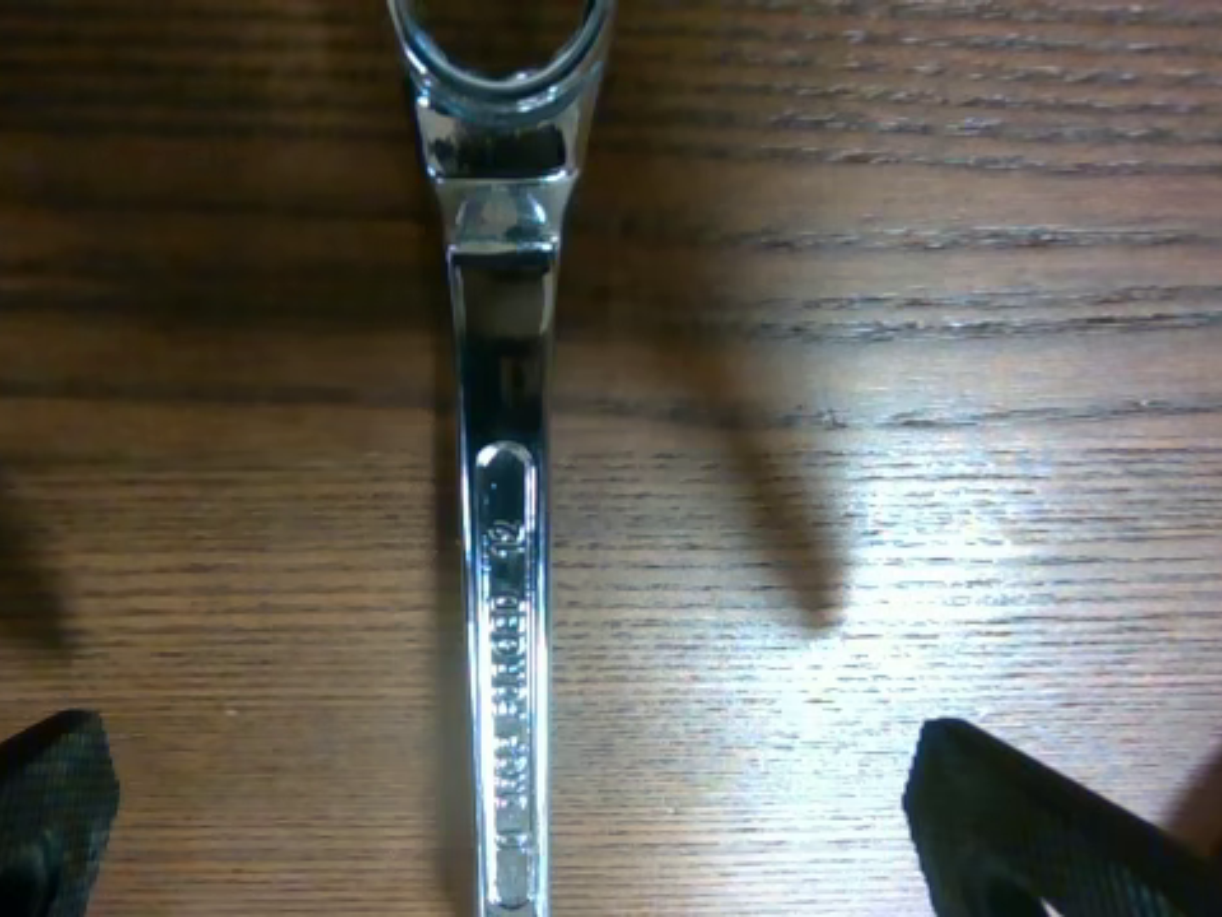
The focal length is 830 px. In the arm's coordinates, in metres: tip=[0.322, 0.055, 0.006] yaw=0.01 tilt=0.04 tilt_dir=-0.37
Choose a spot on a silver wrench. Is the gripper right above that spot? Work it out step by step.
Silver wrench: at (502, 126)
Where the gripper would land: (505, 698)
Gap right in the picture ~ 0.000 m
Gap up in the picture ~ 0.067 m
Picture right, in the arm's axes = (cos(yaw), sin(yaw)) = (cos(0.01), sin(0.01)) = (1.000, 0.010)
Picture up, in the arm's axes = (-sin(yaw), cos(yaw)) = (-0.010, 1.000)
Move = gap right * picture right + gap up * picture up = 0.000 * (1.000, 0.010) + 0.067 * (-0.010, 1.000) = (-0.001, 0.067) m
New position = tip + move = (0.322, 0.055) + (-0.001, 0.067) = (0.321, 0.122) m
Length of the move = sqrt((-0.001)**2 + 0.067**2) = 0.067 m
Lined up (within 0.02 m)? 0.067 >= 0.02, so no
